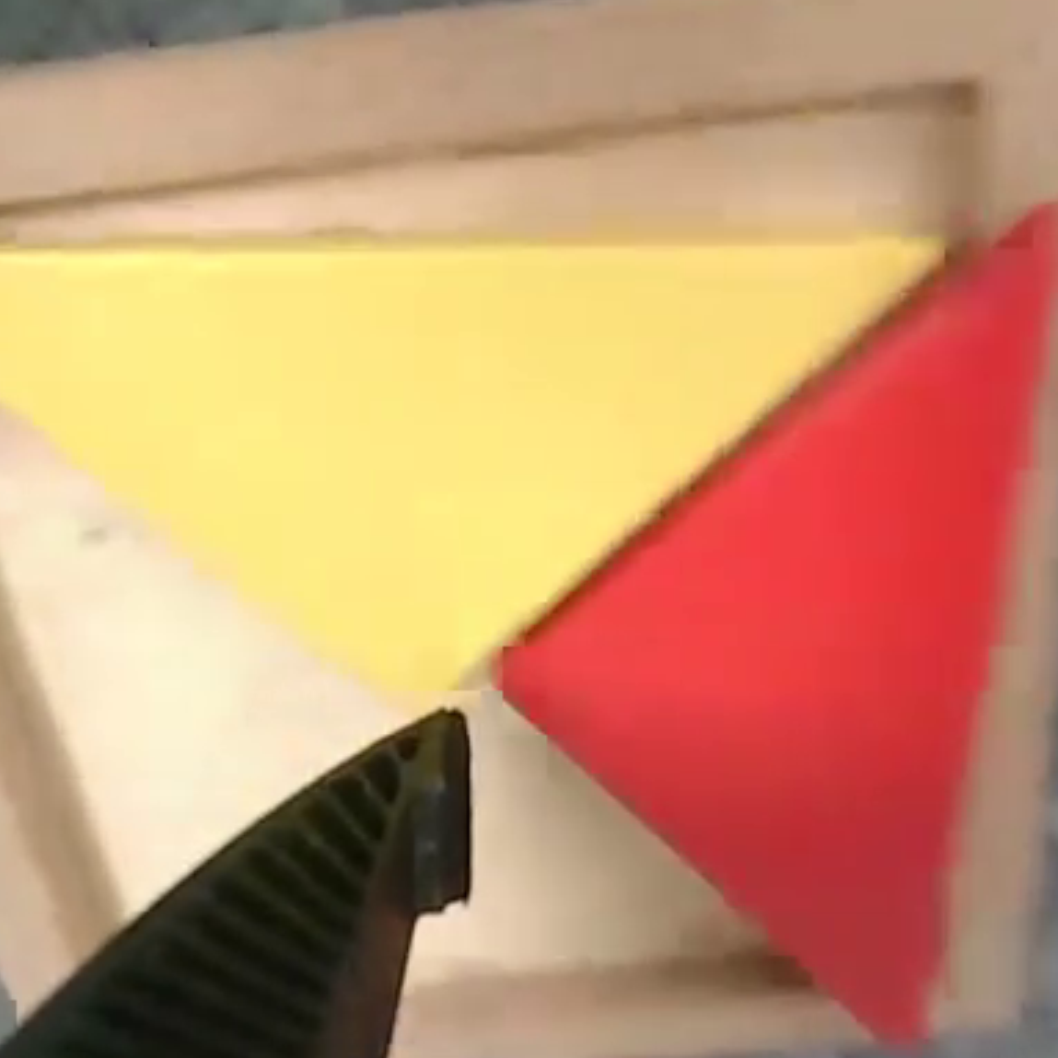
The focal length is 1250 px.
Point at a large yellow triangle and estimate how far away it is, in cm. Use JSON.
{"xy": [401, 435], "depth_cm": 12.1}
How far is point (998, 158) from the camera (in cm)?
11.2
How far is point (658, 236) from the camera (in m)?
0.116
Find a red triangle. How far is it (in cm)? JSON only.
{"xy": [772, 675], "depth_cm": 13.3}
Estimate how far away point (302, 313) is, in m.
0.116
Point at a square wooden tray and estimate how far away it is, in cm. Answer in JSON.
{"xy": [95, 716], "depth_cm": 14.4}
